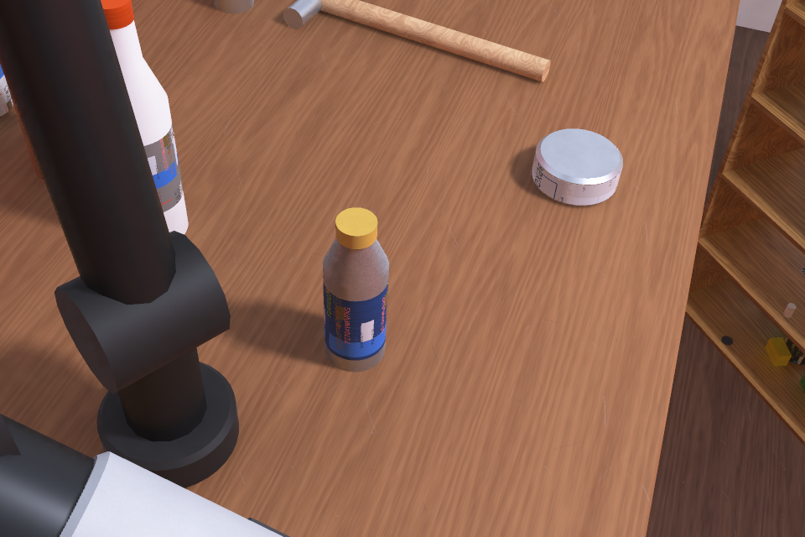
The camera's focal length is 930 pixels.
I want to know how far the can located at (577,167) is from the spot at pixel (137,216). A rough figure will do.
48 cm
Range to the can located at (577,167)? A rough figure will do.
88 cm
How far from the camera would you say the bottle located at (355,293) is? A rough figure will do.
68 cm
